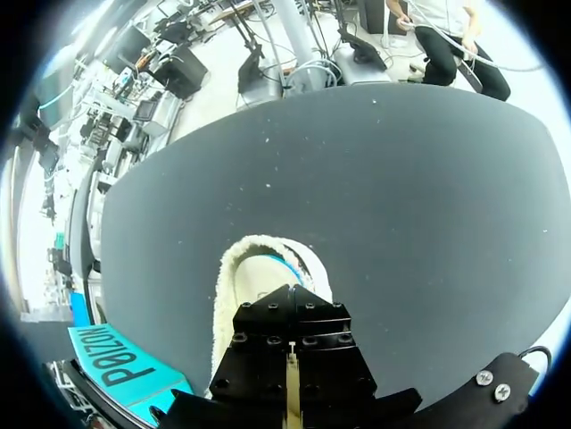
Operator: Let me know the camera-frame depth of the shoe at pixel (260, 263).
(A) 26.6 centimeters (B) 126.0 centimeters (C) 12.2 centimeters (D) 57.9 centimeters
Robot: (C) 12.2 centimeters
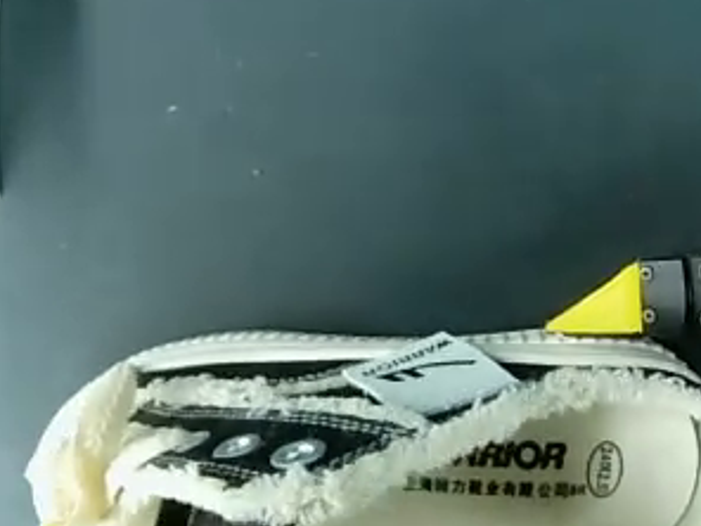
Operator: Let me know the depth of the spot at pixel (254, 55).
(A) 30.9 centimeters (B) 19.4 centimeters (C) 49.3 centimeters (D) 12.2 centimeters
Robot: (B) 19.4 centimeters
